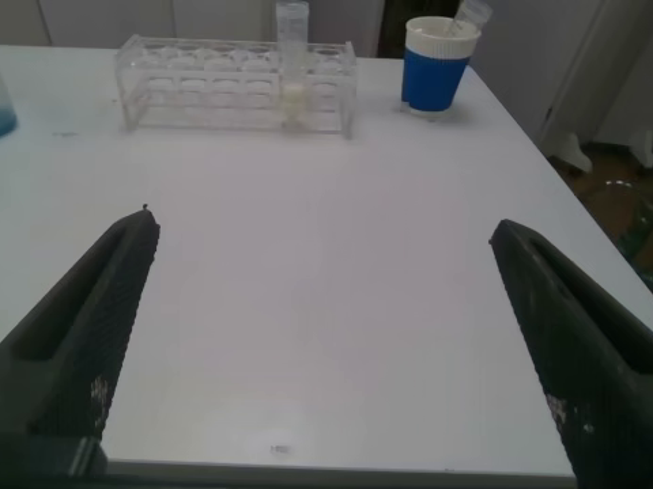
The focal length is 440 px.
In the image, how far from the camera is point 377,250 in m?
0.340

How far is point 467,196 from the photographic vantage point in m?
0.405

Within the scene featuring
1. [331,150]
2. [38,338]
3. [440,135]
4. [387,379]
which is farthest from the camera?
[440,135]

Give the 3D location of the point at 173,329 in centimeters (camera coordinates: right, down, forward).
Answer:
(-9.5, 5.3, 26.7)

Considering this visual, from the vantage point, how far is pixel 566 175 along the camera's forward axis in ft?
5.659

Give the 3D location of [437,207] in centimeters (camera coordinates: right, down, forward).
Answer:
(9.4, -3.2, 38.8)

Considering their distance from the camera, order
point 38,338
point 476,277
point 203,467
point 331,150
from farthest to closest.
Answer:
point 331,150 → point 476,277 → point 203,467 → point 38,338

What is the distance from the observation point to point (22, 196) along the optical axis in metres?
0.353

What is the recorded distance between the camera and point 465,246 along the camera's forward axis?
1.153 ft

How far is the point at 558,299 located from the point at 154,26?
4.703 ft

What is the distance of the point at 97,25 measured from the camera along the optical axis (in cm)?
124.2

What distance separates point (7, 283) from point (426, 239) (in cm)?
30.6

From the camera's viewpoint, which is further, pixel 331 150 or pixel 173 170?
pixel 331 150

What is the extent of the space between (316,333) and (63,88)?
0.467 m

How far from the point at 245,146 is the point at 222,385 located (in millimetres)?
270

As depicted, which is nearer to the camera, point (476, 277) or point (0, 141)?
point (476, 277)

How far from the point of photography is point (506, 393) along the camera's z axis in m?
0.256

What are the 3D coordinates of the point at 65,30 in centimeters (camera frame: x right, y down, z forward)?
(-77.5, -64.0, 124.8)

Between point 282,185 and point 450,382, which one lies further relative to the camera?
point 282,185

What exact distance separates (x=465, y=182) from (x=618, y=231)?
4.404ft

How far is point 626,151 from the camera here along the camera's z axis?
74.12 inches

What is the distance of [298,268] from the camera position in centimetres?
31.6

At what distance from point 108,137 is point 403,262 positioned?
323mm
